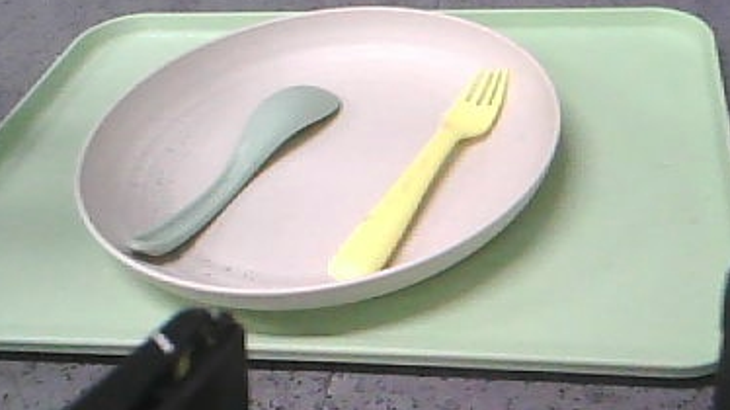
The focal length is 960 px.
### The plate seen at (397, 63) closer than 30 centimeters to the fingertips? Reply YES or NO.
NO.

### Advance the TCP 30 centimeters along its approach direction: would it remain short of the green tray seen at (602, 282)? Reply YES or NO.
NO.

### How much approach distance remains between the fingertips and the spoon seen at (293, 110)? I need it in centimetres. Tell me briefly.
Looks like 36.2 centimeters.

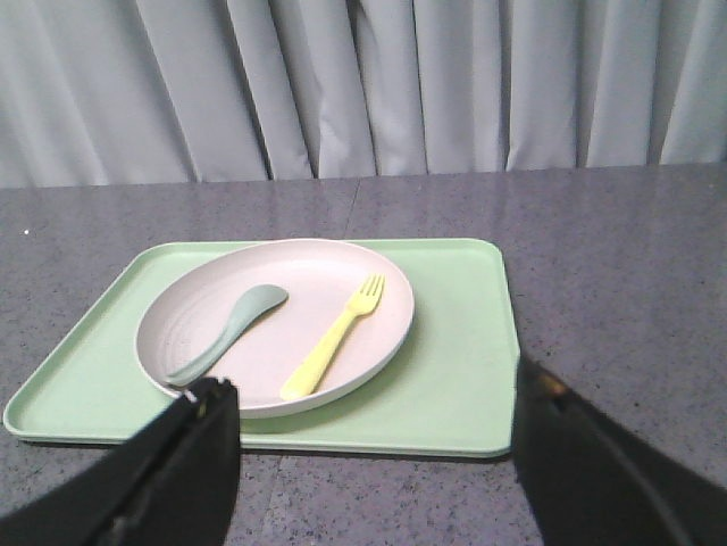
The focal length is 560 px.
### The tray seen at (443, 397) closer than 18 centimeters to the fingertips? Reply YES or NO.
NO.

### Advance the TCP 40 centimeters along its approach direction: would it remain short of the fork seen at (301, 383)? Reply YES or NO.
NO.

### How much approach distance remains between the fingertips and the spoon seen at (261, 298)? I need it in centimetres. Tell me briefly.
Looks like 35.7 centimeters.

